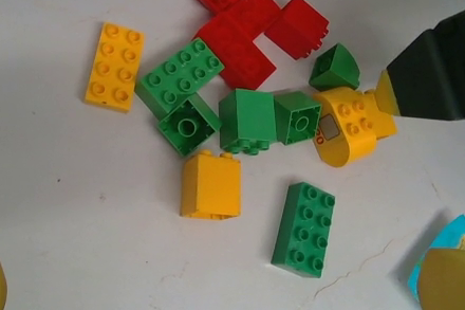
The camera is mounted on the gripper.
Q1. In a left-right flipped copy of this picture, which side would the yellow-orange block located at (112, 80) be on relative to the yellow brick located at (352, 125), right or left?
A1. right

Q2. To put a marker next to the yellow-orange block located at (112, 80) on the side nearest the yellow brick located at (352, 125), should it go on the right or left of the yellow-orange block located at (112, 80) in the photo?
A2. right

